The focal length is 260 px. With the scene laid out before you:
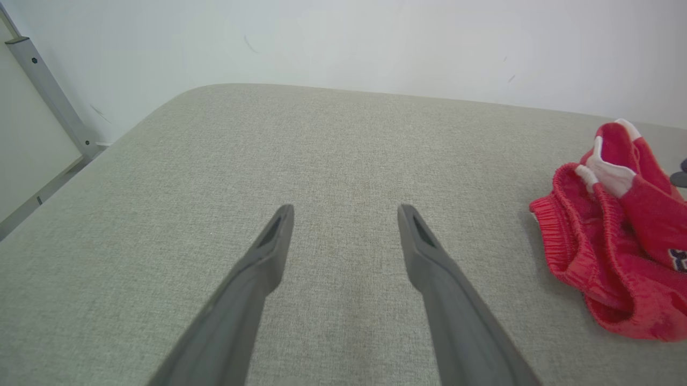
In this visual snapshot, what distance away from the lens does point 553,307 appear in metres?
0.165

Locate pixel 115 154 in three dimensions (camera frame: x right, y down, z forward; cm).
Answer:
(-24.9, -3.5, 28.1)

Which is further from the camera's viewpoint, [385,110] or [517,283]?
[385,110]

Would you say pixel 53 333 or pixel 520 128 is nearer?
pixel 53 333

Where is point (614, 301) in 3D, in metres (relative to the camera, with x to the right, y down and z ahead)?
(0.167, 0.072, 0.153)

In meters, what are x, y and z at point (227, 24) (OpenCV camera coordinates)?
(-0.228, -0.319, 0.511)

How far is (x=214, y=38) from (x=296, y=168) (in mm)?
458

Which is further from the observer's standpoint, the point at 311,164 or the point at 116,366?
the point at 311,164

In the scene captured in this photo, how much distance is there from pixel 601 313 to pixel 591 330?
1.3 cm

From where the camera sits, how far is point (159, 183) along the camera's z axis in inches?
9.23

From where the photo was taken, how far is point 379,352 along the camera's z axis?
0.147m

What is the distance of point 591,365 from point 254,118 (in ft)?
1.176

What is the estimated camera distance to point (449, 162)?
0.846 feet

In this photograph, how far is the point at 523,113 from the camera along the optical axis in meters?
0.377

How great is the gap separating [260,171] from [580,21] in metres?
0.647

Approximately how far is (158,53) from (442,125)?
60.5 cm

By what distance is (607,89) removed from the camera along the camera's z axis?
54.8 centimetres

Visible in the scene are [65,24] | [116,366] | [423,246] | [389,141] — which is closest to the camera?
[423,246]

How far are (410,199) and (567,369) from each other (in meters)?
0.142

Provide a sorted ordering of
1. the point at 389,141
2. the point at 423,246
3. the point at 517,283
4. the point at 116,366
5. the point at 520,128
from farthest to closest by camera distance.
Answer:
the point at 520,128, the point at 389,141, the point at 517,283, the point at 116,366, the point at 423,246

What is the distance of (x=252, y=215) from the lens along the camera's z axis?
207 mm

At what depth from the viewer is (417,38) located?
510 millimetres

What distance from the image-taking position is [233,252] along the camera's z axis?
0.184m
